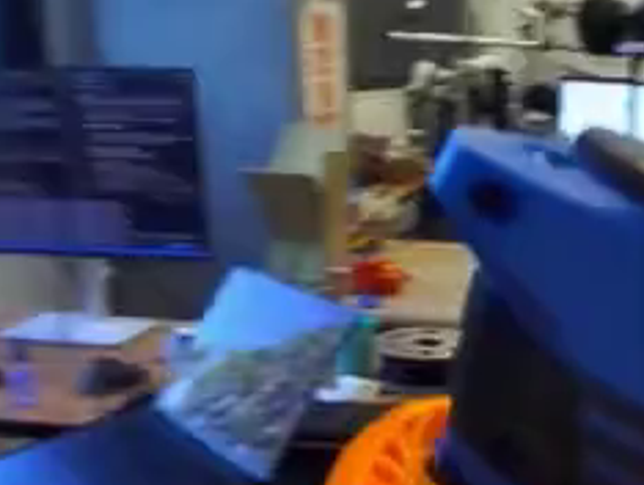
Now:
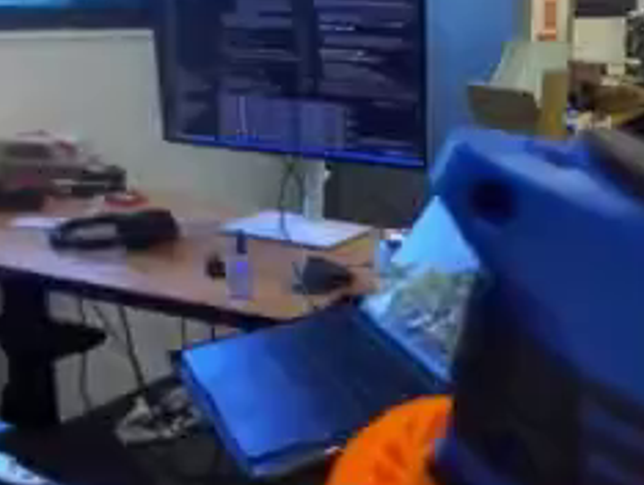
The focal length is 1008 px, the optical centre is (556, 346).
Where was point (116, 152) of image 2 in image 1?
out of view
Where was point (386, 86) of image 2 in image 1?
[163, 180]
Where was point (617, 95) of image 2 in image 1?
[404, 166]
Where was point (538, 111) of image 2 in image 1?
[320, 192]
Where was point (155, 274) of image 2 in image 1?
out of view
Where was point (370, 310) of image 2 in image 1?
[164, 405]
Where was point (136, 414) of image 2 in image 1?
out of view
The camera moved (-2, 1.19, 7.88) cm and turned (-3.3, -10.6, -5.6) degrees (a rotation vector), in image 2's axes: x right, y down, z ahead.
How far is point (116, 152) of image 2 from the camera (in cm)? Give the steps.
Match in image 1: out of view, so can't triangulate
Depth ~ 266.9 cm
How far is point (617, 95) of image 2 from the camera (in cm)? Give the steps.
Match in image 1: (404, 166)
Lens distortion: small
Without the rotation = (404, 166) rotated by (3.3, 10.6, 5.6) degrees = (612, 102)
Shift in y = 102 - 95 = 7 px, too small to triangulate
Depth ~ 414.3 cm
